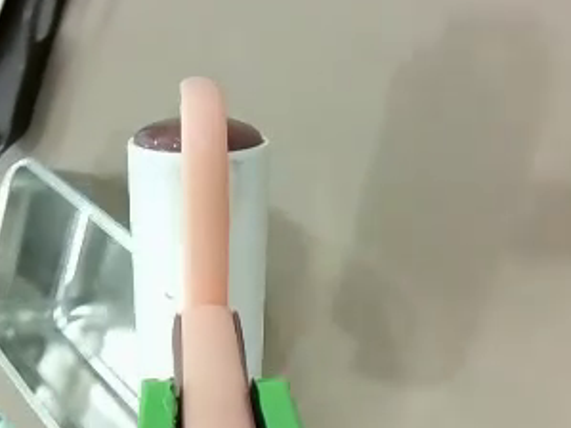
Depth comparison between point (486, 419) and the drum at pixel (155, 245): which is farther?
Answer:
Point (486, 419)
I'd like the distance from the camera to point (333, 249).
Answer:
301 mm
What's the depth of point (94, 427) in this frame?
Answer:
360 mm
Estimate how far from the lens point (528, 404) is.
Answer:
239 mm
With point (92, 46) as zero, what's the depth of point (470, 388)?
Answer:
-177 mm
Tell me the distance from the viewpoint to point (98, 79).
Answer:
425 mm
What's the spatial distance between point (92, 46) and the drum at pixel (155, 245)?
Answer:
279 mm
